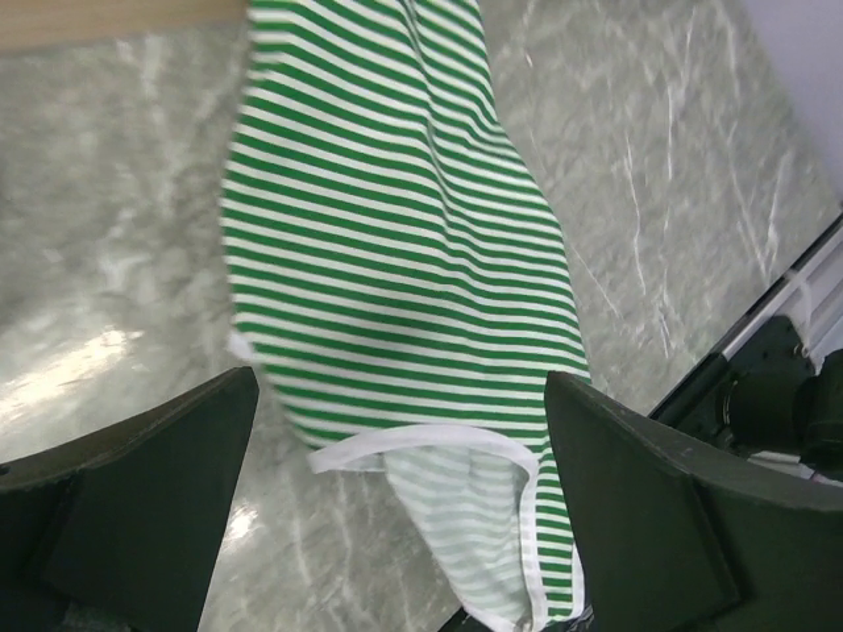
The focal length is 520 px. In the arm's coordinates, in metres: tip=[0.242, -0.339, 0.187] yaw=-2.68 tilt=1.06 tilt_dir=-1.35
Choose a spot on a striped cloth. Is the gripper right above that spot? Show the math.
Striped cloth: pixel (405, 315)
Where the gripper would land: (312, 382)
Offset right in the picture ≈ 0.050 m
Offset up in the picture ≈ 0.038 m
Picture right, in the arm's axes = (cos(yaw), sin(yaw)) = (cos(-2.68), sin(-2.68)) = (-0.895, -0.445)
Picture up, in the arm's axes = (-sin(yaw), cos(yaw)) = (0.445, -0.895)
Move = offset right · picture right + offset up · picture up = 0.050 · (-0.895, -0.445) + 0.038 · (0.445, -0.895) = (-0.028, -0.056) m
Target = tip + move = (0.242, -0.339) + (-0.028, -0.056) = (0.214, -0.395) m
Distance to move = √((-0.028)² + (-0.056)²) = 0.063 m
Lined up (within 0.02 m)? 0.063 ≥ 0.02, so no
